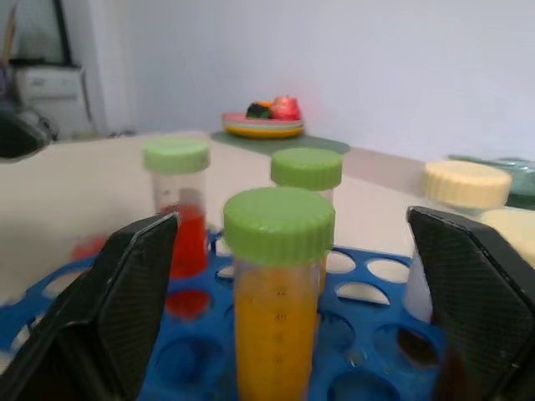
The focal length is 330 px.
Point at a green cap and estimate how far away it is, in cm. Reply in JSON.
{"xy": [277, 225], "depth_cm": 9.4}
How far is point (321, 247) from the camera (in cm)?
9.8
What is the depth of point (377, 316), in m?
0.161
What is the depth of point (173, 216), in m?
0.091
